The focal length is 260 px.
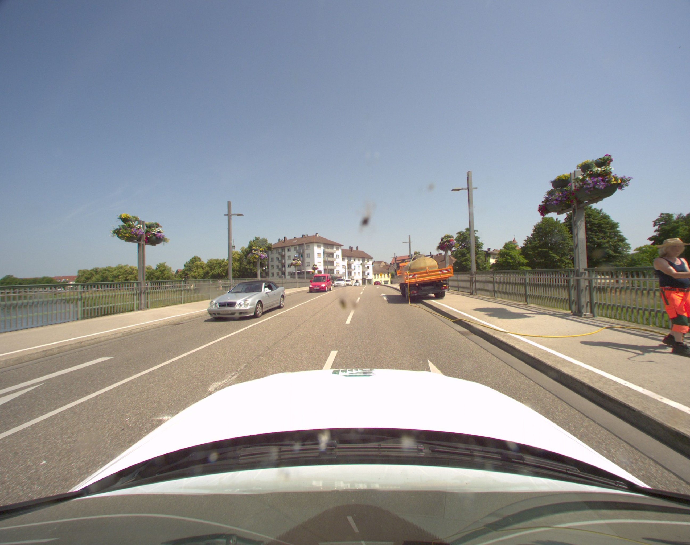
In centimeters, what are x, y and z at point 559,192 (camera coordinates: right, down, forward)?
(616, -227, 759)

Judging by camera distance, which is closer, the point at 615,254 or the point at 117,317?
the point at 117,317

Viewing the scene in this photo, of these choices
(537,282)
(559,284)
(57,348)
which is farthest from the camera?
(537,282)

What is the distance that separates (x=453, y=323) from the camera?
7.63 m

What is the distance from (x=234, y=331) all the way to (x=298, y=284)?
29.5 meters

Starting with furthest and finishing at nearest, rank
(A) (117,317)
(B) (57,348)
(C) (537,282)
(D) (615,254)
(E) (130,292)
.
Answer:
1. (D) (615,254)
2. (E) (130,292)
3. (A) (117,317)
4. (C) (537,282)
5. (B) (57,348)

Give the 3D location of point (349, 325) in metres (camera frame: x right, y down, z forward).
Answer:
(0.00, 1.58, 7.56)

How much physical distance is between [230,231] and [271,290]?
10517 millimetres

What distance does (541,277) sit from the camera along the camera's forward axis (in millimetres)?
8659

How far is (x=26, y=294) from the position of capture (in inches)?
298

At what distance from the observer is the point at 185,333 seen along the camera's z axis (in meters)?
7.32

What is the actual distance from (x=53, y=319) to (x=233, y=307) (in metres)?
5.47

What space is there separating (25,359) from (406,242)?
35.6 meters

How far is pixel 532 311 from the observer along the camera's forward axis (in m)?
8.02

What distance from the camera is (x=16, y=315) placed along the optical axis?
740cm

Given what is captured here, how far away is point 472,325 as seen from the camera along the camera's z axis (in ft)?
21.8

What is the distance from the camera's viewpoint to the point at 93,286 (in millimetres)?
9590

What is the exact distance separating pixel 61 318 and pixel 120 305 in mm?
2021

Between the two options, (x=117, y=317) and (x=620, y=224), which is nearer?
(x=117, y=317)

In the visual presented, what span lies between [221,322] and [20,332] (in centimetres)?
515

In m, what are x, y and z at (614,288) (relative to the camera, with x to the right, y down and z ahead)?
(6.35, 0.41, 6.20)

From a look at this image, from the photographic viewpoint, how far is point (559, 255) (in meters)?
54.4

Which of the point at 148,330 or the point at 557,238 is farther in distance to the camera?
the point at 557,238
